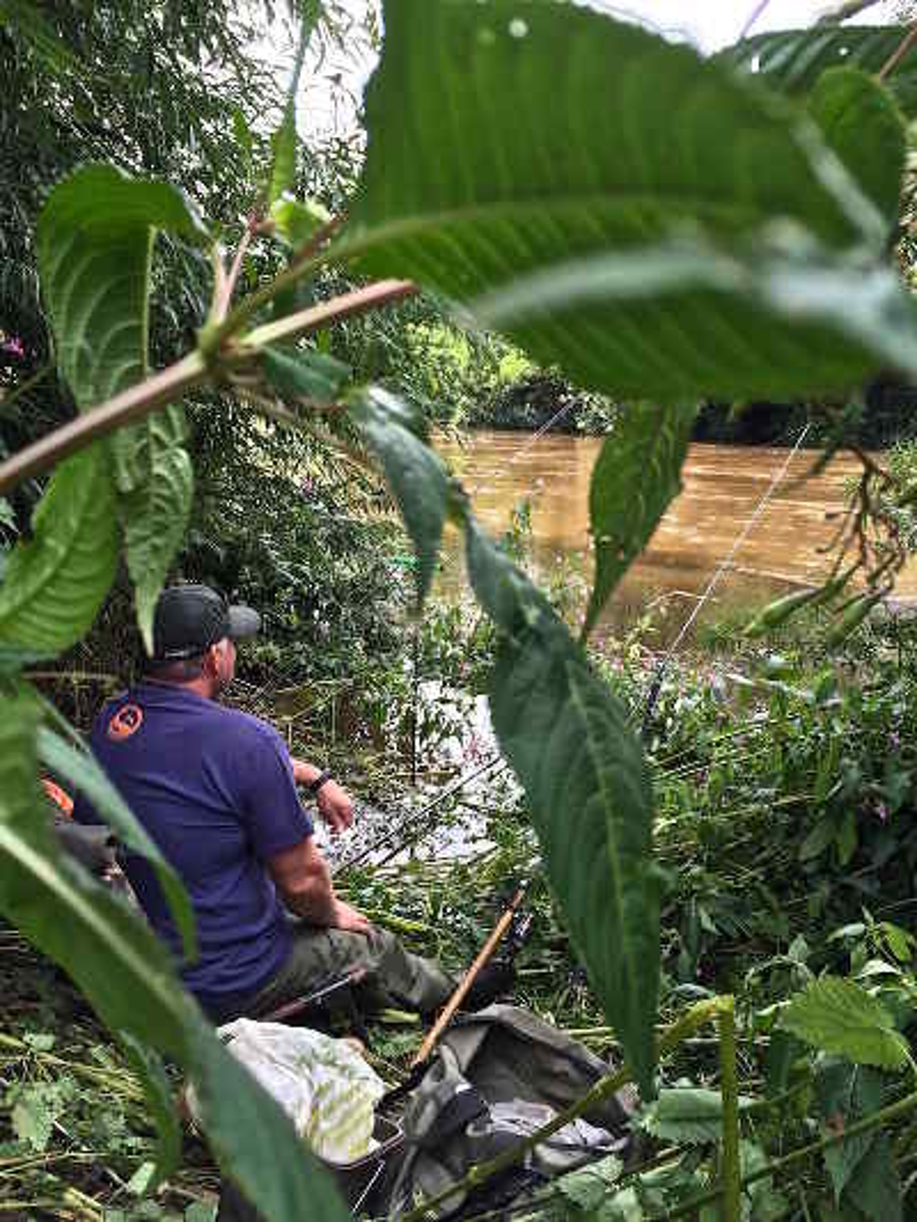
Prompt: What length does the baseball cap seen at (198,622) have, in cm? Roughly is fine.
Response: 26 centimeters

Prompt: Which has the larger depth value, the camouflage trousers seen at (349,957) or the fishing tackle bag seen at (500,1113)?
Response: The camouflage trousers

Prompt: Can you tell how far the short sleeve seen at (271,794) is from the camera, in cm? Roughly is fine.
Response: 414 centimeters

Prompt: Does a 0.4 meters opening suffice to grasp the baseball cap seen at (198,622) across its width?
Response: Yes

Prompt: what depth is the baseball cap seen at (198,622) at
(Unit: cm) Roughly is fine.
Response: 422 centimeters

